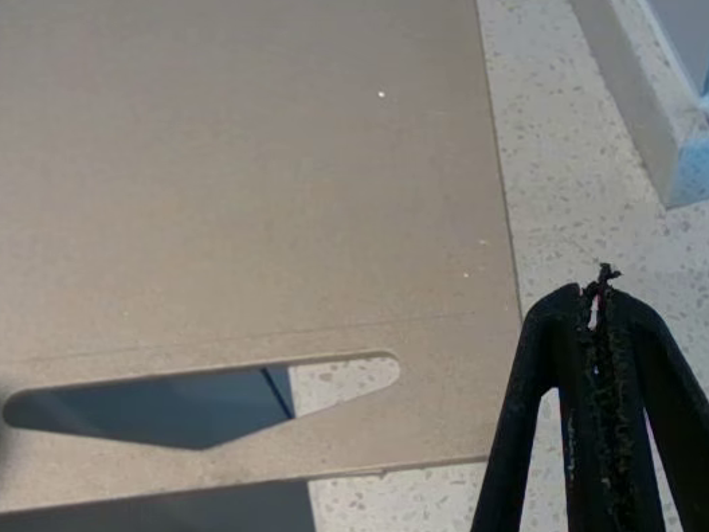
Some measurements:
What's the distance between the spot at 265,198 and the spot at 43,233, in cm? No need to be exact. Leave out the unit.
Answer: 10
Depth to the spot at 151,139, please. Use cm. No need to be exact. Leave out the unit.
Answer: 43
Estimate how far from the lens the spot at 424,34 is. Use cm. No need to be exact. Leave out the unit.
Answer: 44
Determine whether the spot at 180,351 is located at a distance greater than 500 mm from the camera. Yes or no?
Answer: No
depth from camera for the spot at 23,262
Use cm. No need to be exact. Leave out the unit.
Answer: 40
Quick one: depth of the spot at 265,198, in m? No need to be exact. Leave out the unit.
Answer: 0.40
